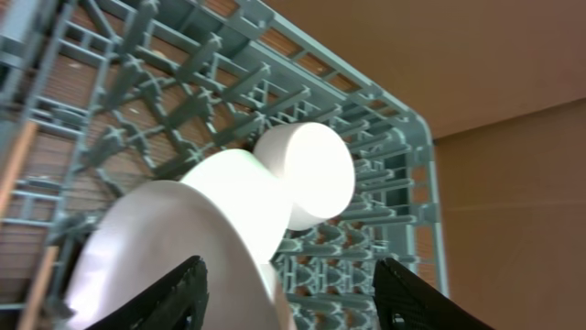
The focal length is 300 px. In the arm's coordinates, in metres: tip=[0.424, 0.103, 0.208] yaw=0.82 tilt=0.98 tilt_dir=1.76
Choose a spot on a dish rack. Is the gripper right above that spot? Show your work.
Dish rack: pixel (151, 82)
Where the gripper would land: (130, 261)
Error right in the picture ≈ -0.011 m (as if seen from straight overhead; perspective puts the point's pixel right of the landing spot)
Error up in the picture ≈ 0.150 m
Picture right, in the arm's axes = (cos(yaw), sin(yaw)) = (cos(0.82), sin(0.82)) = (0.682, 0.731)
Picture up, in the arm's axes = (-sin(yaw), cos(yaw)) = (-0.731, 0.682)
Move = error right · picture right + error up · picture up = -0.011 · (0.682, 0.731) + 0.150 · (-0.731, 0.682) = (-0.117, 0.094) m
Target = tip + move = (0.424, 0.103) + (-0.117, 0.094) = (0.307, 0.197) m
Length of the move = √((-0.117)² + 0.094²) = 0.150 m
Lined up (within 0.02 m)? 0.150 ≥ 0.02, so no
